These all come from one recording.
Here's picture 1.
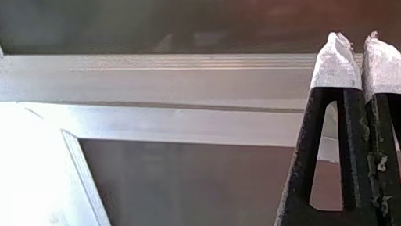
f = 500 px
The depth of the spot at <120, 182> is 42.0 cm.
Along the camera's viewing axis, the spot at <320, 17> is 31.5 cm out.
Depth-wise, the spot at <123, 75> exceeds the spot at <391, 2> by 6.8 cm.
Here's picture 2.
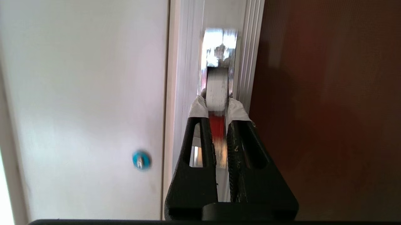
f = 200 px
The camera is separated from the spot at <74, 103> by 45.8 cm.
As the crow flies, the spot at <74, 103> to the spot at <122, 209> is 30.5 cm.
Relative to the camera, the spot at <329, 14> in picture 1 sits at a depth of 31.2 cm.
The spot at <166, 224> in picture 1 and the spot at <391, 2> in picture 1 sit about 26.8 cm from each other.
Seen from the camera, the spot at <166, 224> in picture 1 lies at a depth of 45.3 cm.
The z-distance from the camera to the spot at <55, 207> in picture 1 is 45.7 cm.
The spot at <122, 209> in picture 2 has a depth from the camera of 53.7 cm.
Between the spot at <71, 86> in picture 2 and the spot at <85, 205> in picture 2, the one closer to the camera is the spot at <71, 86> in picture 2.
